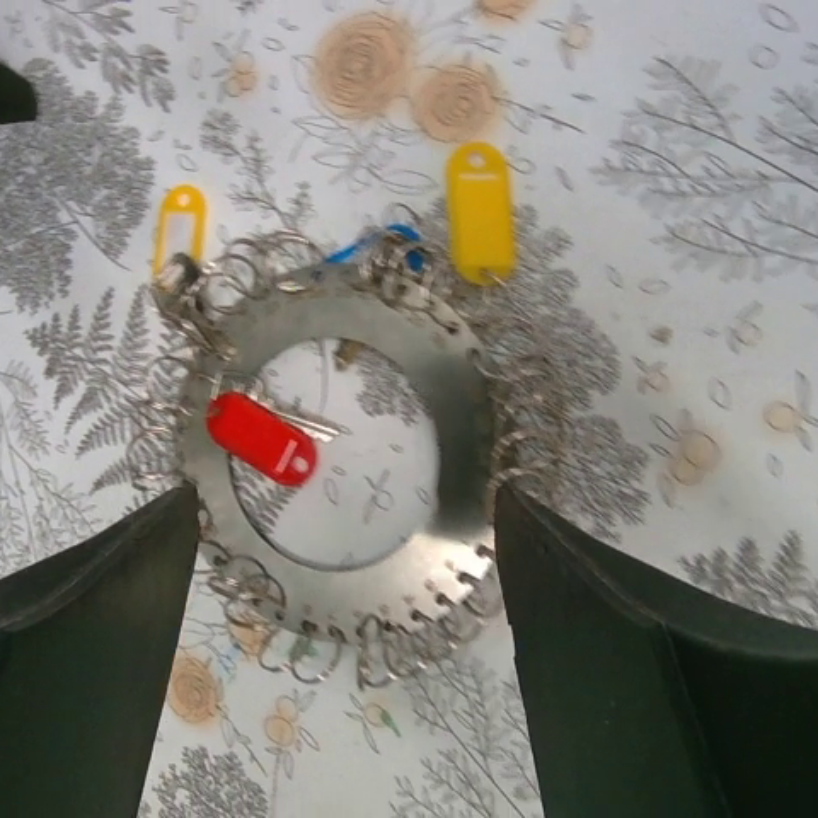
Operator: I need the width of the red key at column 261, row 438.
Robot: 2.3 centimetres.
Operator: In the actual world, the red key at column 261, row 438 is how far from the yellow key at column 481, row 210?
Robot: 11.4 centimetres.
Operator: At what distance from the camera does the red key at column 261, row 438 appear?
Robot: 25.6 centimetres.
Operator: How much does the red key at column 261, row 438 measure along its longest side?
Robot: 4.8 centimetres.
